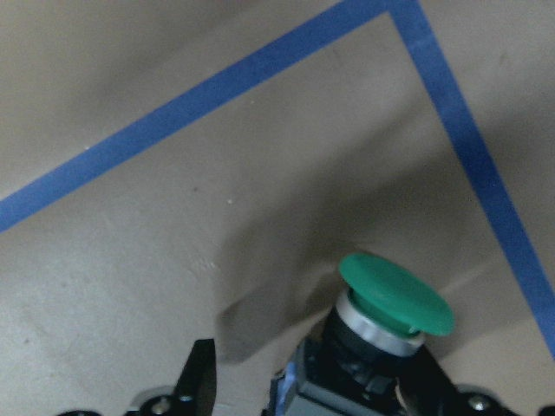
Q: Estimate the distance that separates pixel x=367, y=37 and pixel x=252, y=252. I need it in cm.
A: 8.4 cm
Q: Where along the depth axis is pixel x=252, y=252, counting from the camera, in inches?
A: 5.8 in
